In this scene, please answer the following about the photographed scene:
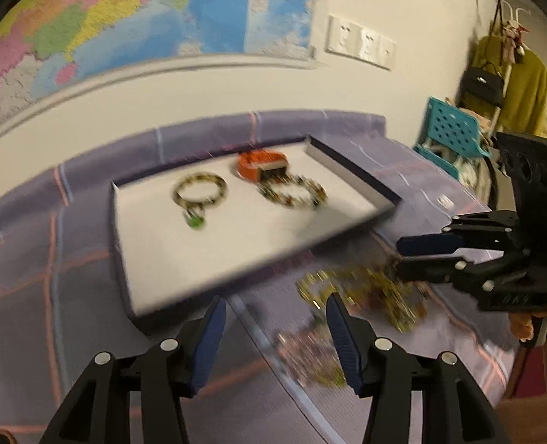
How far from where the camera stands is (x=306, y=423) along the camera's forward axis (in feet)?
0.350

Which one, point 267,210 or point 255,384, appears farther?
point 267,210

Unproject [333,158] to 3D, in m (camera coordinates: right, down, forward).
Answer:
(0.089, -0.096, 0.335)

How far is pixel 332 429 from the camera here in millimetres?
103

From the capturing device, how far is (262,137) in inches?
16.26

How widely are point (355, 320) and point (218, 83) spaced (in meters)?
0.384

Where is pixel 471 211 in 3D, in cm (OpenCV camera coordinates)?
(37.2, -3.0, 32.6)

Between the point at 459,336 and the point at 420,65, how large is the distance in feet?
2.631

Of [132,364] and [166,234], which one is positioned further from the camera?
[166,234]

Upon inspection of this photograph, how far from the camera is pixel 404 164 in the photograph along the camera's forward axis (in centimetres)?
40.7

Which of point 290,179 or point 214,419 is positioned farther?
point 290,179

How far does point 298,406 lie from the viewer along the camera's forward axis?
0.380 ft

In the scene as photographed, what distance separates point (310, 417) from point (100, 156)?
1.297 ft

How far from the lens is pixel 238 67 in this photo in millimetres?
329

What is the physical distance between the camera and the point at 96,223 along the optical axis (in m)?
0.212

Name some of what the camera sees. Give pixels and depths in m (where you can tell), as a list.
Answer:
- blue basket (454, 135): 0.646 m
- purple plaid cloth (44, 303)
- green-bead ring (196, 221)
- tortoiseshell bangle (199, 188)
- beaded bracelet (293, 192)
- white tray (236, 253): 0.206 m

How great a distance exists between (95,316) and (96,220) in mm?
125

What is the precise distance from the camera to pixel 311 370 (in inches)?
5.37
